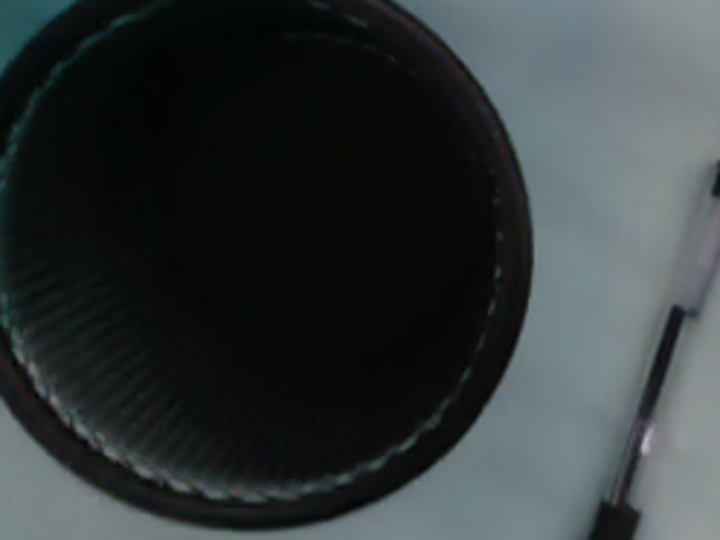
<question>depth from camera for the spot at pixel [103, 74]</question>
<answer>Approximately 23.6 centimetres.</answer>
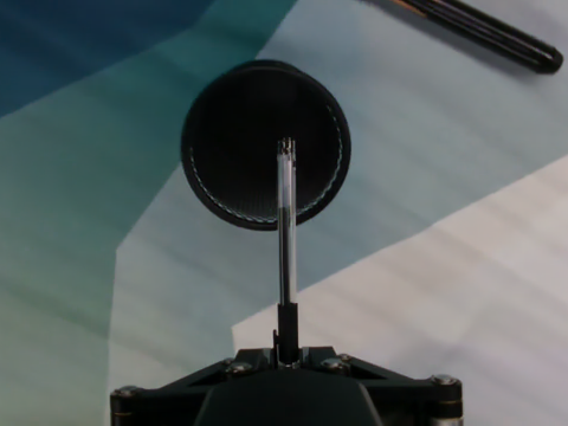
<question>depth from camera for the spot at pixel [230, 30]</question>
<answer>Approximately 35.5 centimetres.</answer>
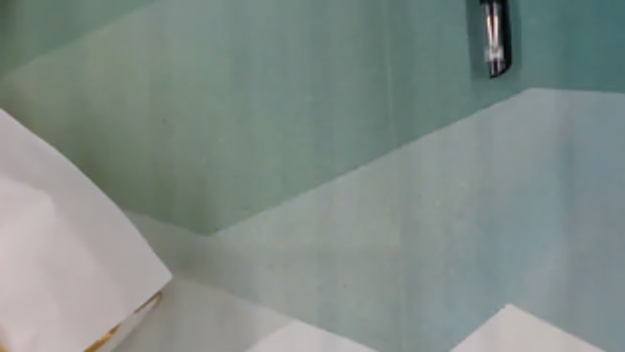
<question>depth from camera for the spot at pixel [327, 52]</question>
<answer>Approximately 44.5 centimetres.</answer>
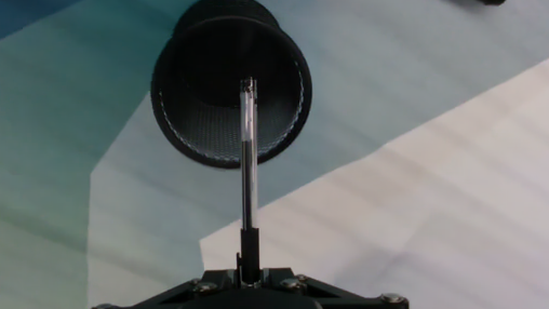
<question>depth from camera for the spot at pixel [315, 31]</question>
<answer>Approximately 36.0 centimetres.</answer>
